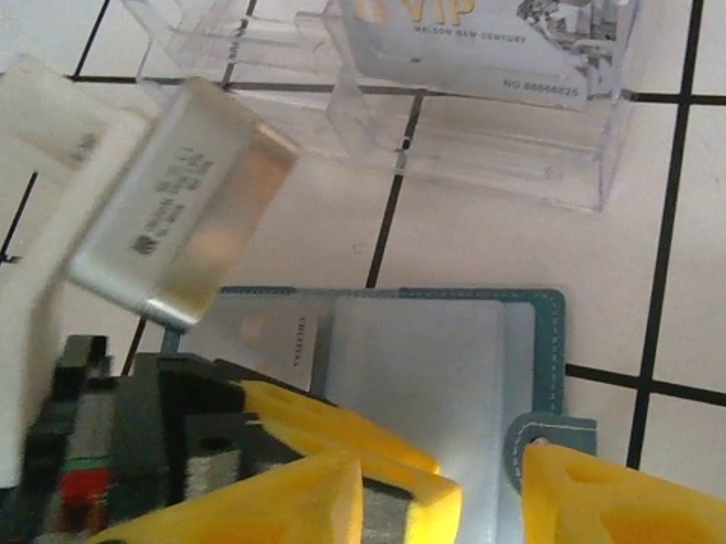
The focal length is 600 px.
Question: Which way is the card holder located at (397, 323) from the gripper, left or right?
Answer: left

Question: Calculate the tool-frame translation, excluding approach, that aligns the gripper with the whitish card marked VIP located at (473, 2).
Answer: right: 0.012 metres / up: 0.061 metres

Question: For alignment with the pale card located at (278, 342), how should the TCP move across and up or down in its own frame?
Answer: left: 0.057 metres / down: 0.053 metres

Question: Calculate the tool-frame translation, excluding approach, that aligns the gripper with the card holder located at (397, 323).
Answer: left: 0.013 metres / down: 0.041 metres

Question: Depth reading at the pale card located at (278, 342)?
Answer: roughly 0.221 metres

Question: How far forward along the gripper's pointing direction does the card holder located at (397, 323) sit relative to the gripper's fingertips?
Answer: roughly 0.109 metres

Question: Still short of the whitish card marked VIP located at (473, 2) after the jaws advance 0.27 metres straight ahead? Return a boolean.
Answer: false

